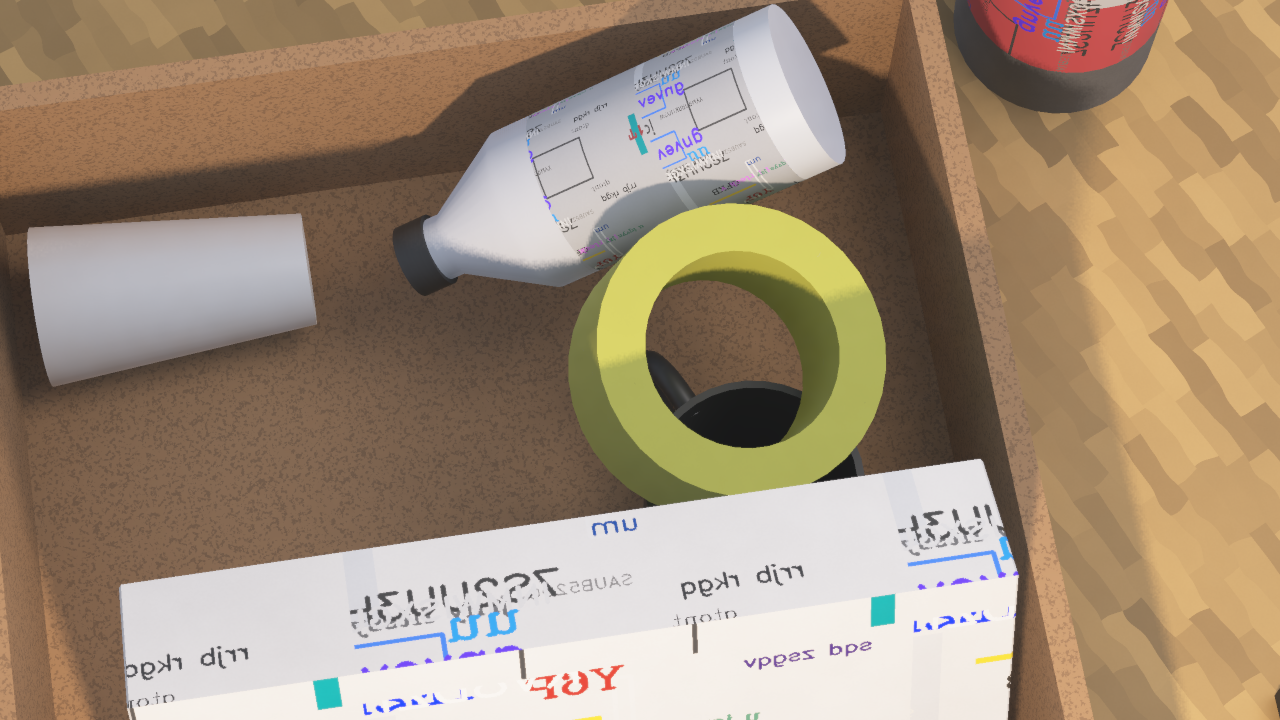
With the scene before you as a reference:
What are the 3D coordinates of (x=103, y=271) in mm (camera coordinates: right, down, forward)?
(-216, -36, 1323)

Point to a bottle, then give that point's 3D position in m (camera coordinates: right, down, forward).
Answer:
[633,159], at (-0.002, -0.077, 1.259)

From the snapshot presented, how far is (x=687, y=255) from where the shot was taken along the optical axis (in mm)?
1238

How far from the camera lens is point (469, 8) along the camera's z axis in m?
1.44

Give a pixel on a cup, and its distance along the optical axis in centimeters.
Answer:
(164, 289), 132.6 centimeters

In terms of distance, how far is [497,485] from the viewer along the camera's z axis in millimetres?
1360

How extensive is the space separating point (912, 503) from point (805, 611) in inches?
2.34

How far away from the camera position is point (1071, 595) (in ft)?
4.43

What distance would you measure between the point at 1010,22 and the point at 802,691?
356 mm

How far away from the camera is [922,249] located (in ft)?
4.49

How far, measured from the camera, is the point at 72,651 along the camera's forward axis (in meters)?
1.33

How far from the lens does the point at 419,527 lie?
4.439 feet

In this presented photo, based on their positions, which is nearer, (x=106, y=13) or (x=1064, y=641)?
(x=1064, y=641)

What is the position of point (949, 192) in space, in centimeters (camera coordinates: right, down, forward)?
(12.1, -6.6, 128.7)

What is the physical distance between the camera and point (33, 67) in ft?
4.69

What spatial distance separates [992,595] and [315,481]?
1.145 ft

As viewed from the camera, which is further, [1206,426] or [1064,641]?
[1206,426]

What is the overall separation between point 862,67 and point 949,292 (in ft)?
0.39

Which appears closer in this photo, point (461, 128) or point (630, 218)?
point (630, 218)
